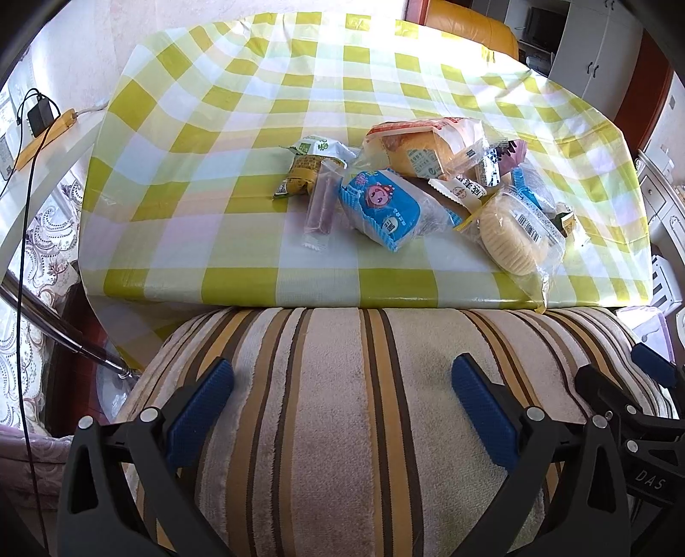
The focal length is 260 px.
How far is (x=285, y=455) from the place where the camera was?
0.263 ft

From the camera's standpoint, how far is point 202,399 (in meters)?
0.081

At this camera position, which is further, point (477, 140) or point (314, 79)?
point (314, 79)

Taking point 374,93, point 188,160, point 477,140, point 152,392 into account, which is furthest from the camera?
point 374,93

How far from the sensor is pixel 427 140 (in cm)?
17.1

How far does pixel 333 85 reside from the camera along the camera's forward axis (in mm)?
383

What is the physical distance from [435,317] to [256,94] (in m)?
0.425

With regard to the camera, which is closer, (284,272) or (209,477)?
(209,477)

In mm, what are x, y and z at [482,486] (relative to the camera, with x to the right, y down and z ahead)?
(49, 71, 63)

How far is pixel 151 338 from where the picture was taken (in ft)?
0.770

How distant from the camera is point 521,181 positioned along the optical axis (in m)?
0.190

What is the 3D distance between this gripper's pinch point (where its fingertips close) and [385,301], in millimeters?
60

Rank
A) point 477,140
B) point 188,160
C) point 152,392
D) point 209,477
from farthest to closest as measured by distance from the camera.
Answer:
point 188,160, point 477,140, point 152,392, point 209,477

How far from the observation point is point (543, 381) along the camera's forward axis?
0.326ft

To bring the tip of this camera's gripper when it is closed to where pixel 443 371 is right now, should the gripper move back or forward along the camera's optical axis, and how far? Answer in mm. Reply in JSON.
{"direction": "back", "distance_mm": 19}

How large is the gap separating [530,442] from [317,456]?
71 mm

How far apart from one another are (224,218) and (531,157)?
48.4 centimetres

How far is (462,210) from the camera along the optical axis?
0.207 m

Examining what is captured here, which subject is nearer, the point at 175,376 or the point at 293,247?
the point at 175,376

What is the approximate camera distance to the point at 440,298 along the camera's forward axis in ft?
0.592

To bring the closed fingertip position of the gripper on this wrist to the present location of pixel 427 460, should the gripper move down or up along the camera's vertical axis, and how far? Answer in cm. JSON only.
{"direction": "down", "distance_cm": 2.9}

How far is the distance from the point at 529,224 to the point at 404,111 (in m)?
0.301

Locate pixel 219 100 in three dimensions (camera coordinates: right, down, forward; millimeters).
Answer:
(-189, -280, 297)

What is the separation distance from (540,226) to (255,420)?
9.51 inches

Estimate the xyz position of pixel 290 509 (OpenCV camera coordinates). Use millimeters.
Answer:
(-18, 74, 62)

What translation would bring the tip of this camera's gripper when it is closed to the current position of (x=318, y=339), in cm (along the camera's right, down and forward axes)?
(-1.2, -0.7, 0.2)

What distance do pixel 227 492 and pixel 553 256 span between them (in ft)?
0.836
